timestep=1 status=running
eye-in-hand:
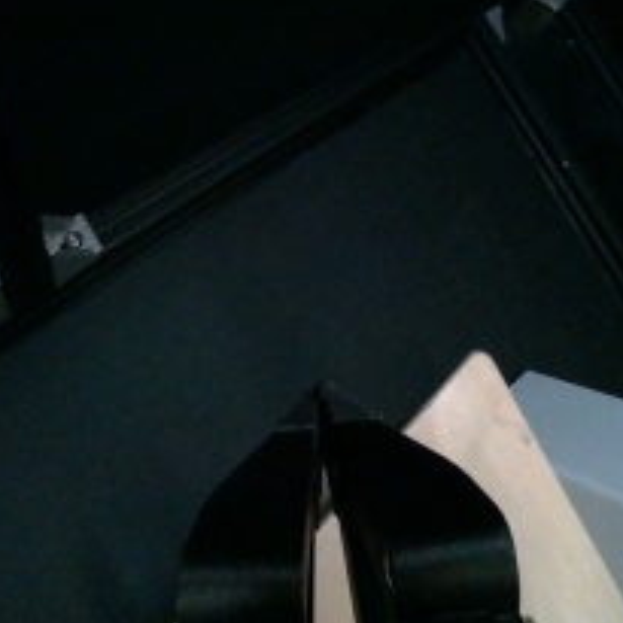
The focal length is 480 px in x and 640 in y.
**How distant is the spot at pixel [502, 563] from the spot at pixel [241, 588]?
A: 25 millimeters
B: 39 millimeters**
B

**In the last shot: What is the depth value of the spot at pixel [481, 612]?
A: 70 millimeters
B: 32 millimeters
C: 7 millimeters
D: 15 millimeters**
A

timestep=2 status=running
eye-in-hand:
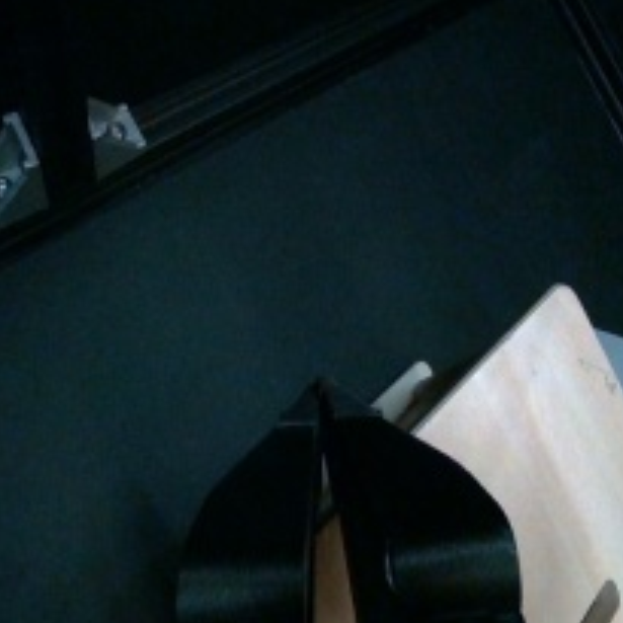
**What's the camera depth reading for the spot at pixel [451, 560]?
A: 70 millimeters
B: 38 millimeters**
A

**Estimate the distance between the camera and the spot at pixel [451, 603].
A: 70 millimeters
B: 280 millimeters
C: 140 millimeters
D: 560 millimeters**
A

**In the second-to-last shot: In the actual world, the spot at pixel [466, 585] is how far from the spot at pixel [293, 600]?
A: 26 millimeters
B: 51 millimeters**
A

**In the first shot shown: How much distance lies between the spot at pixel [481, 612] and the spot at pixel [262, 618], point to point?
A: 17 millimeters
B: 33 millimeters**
B

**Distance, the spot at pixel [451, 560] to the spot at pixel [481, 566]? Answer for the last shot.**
5 millimeters

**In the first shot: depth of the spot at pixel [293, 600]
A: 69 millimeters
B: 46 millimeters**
A

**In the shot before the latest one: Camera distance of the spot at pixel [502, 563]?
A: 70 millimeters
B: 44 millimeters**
A

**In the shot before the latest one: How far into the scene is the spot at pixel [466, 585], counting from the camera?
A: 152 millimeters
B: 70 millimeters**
B

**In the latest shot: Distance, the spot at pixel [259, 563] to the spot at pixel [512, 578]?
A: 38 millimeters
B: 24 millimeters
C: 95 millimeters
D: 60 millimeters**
A

